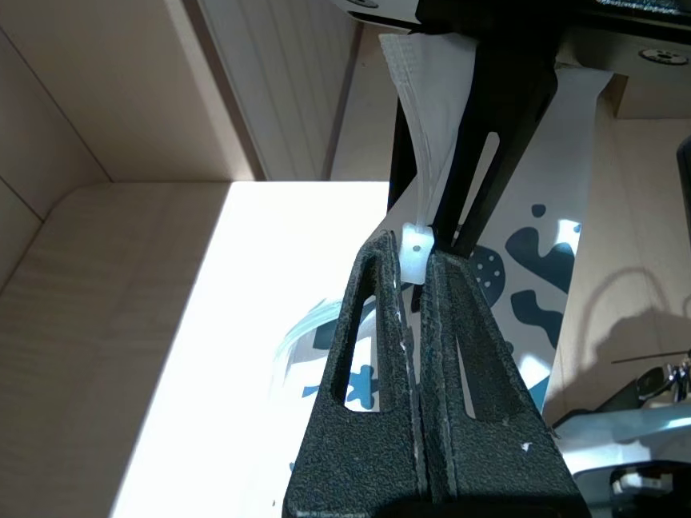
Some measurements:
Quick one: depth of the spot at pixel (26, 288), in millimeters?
Approximately 377 millimeters
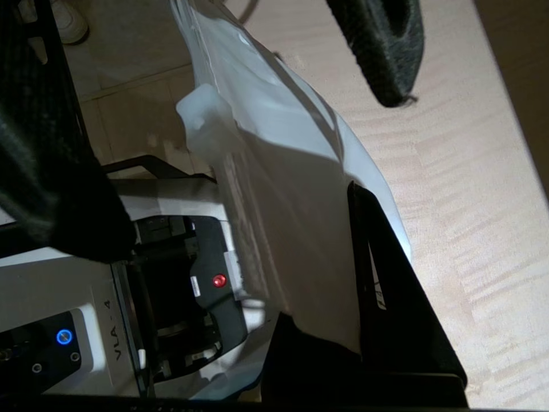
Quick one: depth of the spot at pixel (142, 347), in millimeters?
Approximately 437 millimeters
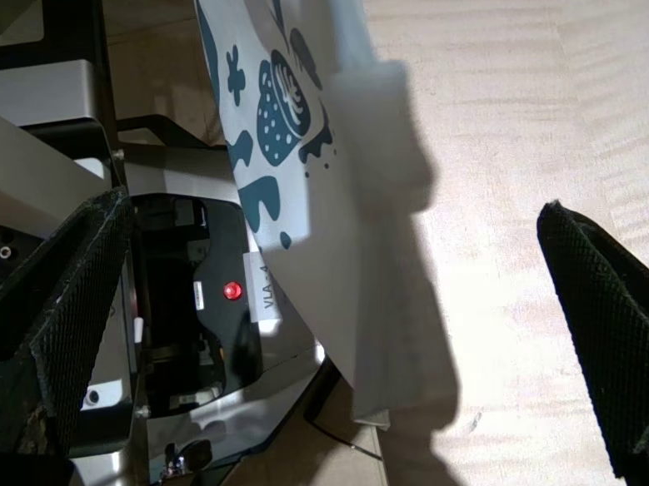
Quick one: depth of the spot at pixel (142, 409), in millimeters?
Approximately 434 millimeters
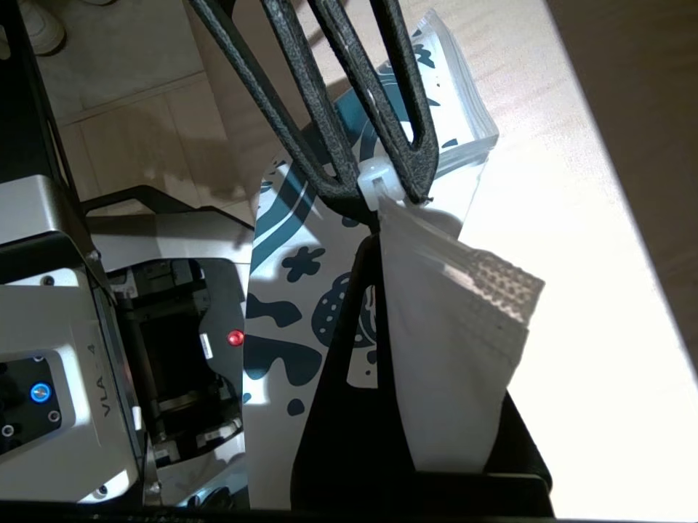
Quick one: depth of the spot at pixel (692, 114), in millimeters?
Approximately 281 millimeters
